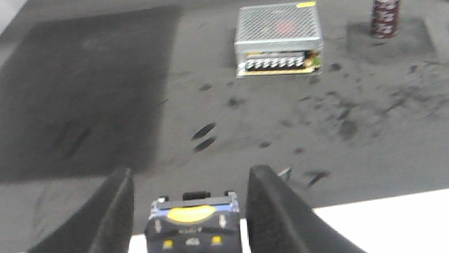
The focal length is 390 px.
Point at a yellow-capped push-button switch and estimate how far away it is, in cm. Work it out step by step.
Position in the image: (194, 214)
Edges: (167, 216), (213, 212)
Size in pixels = √((213 − 167)² + (216 − 212)²) = 46 px
Real size ≈ 1.4 cm
Distance = focal length × real size ÷ size in pixels = 390 × 1.4 ÷ 46 = 11.9 cm
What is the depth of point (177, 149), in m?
0.393
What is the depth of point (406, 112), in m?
0.382
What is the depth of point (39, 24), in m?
0.741
